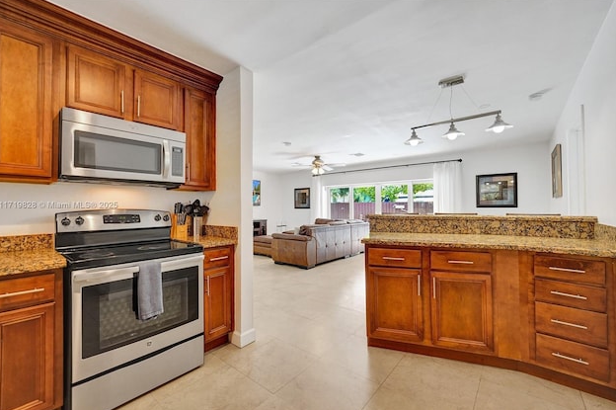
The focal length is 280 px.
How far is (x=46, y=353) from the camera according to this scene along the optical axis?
148 centimetres

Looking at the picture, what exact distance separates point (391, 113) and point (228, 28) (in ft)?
8.22

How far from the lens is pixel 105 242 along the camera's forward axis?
2.07 meters

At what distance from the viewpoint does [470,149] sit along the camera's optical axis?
6253mm

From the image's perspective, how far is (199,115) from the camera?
2.63m

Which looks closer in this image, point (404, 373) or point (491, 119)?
point (404, 373)

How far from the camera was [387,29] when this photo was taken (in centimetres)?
205

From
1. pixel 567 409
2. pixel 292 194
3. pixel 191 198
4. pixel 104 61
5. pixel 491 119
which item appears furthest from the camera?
pixel 292 194

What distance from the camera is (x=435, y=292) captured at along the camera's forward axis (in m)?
2.16

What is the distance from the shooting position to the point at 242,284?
95.8 inches

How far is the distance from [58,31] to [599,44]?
12.8ft

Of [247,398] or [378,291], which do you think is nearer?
[247,398]

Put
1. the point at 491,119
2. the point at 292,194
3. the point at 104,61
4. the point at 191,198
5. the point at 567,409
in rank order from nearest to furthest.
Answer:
the point at 567,409 < the point at 104,61 < the point at 191,198 < the point at 491,119 < the point at 292,194

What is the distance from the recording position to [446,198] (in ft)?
21.7

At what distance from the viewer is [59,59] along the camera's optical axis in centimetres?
187

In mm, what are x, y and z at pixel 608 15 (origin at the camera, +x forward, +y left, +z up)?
(1941, -2068, 1304)

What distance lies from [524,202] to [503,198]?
37 centimetres

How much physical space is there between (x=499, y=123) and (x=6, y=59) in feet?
13.1

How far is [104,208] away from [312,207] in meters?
7.24

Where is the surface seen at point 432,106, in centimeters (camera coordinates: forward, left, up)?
(359, -159, 126)

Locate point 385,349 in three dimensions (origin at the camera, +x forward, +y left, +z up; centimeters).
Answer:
(233, -64, -120)

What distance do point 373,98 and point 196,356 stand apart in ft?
10.3

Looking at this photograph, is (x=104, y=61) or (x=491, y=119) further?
(x=491, y=119)
